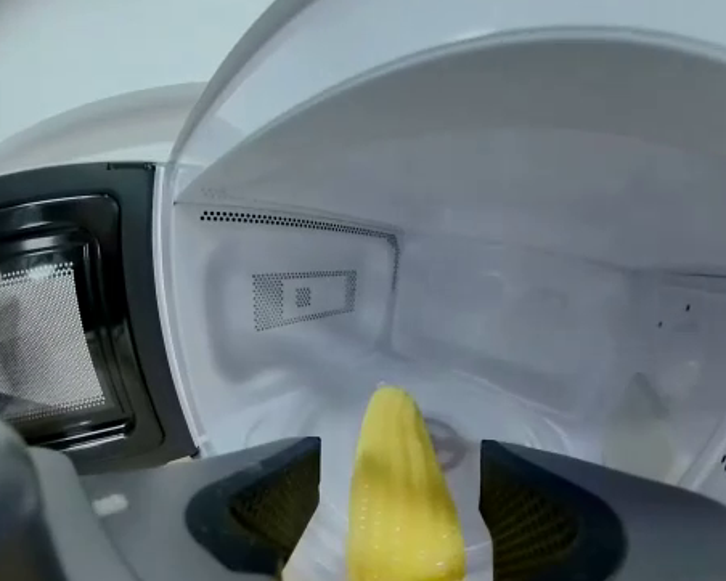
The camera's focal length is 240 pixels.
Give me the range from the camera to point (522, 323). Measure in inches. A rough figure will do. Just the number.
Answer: 9
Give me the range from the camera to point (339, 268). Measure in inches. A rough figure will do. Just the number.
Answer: 12
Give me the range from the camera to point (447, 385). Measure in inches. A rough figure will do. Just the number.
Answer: 10
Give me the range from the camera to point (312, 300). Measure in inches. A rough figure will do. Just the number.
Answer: 11
